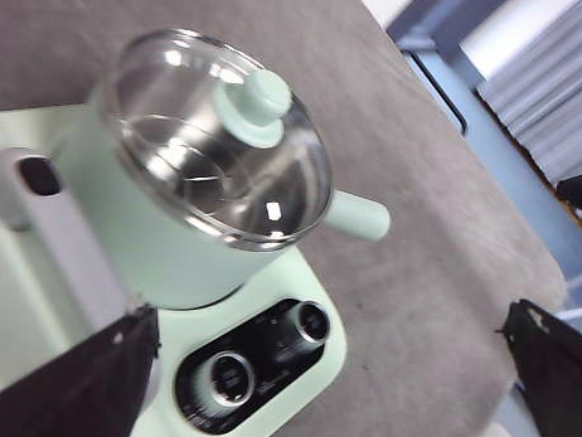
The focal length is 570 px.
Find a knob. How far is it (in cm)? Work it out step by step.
Pixel: (226, 377)
Edge pixels: (193, 384), (253, 384)
Apparent size = 253 - 193 = 60 px
True size ~ 3.5 cm
Depth = focal length * true size / apparent size = 570 * 3.5 / 60 = 33.2 cm
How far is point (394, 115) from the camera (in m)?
0.855
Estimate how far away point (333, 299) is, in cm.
54.2
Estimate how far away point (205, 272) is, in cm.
33.1
